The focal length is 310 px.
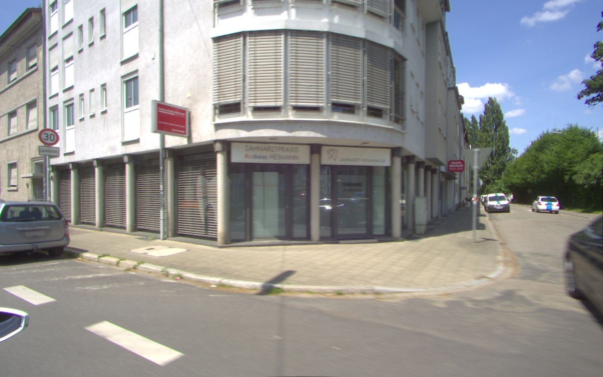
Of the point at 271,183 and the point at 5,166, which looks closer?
the point at 271,183

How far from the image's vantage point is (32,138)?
16671mm

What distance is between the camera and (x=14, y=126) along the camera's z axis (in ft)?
61.7

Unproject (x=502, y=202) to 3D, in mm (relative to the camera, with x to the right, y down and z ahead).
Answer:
(18738, 725, 28740)

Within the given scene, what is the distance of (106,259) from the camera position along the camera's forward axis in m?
7.38

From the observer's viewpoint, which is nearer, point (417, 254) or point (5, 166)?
point (417, 254)

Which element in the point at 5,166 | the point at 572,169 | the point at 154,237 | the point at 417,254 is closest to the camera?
the point at 417,254

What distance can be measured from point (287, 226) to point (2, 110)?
74.2 ft

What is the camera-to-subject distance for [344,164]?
29.9ft

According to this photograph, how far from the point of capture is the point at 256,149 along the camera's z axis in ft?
27.9

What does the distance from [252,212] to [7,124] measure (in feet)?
68.1

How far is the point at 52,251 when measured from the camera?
8.40 metres

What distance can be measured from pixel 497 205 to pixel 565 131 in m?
19.4

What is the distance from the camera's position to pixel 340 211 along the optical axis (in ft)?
31.2

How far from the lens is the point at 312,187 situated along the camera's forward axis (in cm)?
897

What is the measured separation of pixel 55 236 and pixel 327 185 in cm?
730

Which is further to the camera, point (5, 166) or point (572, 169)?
point (572, 169)

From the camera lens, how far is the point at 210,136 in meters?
8.36

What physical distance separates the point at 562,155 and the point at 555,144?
11.2ft

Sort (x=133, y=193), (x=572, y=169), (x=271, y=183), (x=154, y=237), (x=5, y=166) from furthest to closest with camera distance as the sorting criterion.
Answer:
(x=572, y=169)
(x=5, y=166)
(x=133, y=193)
(x=154, y=237)
(x=271, y=183)

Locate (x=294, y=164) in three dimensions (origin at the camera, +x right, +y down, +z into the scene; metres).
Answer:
(-0.21, -0.85, 9.07)

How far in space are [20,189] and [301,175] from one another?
707 inches

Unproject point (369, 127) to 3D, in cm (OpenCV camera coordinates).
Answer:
(183, -173, 835)
